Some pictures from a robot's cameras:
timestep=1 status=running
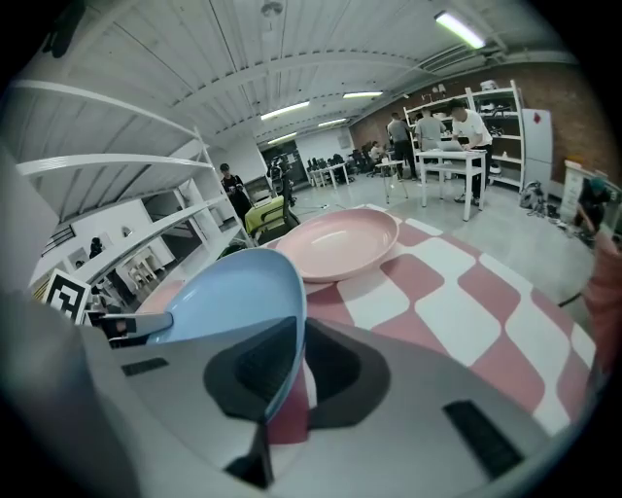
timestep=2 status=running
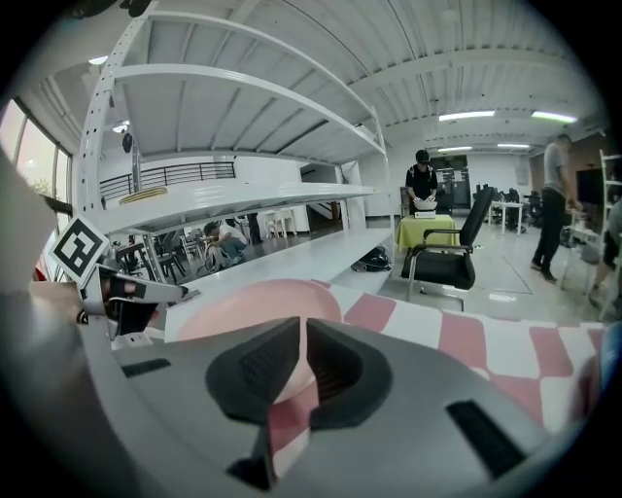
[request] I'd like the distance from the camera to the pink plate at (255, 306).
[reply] ~267 mm
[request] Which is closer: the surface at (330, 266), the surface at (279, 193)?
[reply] the surface at (279, 193)
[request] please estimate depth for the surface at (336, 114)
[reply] ~1118 mm
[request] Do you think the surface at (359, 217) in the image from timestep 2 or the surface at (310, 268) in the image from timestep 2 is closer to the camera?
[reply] the surface at (310, 268) in the image from timestep 2
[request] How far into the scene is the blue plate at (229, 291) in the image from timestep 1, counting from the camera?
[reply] ~188 mm
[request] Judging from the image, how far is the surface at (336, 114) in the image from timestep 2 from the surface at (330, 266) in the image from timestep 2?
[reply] ~1472 mm
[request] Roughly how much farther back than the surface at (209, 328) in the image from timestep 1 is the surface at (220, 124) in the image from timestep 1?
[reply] ~2545 mm
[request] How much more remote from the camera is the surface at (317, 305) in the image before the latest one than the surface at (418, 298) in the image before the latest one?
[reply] ~52 mm
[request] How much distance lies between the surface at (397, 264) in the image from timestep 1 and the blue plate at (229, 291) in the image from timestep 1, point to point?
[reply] ~251 mm
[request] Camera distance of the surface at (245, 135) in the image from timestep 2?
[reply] ~698 mm
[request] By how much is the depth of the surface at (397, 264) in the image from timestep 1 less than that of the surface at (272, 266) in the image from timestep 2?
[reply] 644 mm
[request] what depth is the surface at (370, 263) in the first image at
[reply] ~184 mm
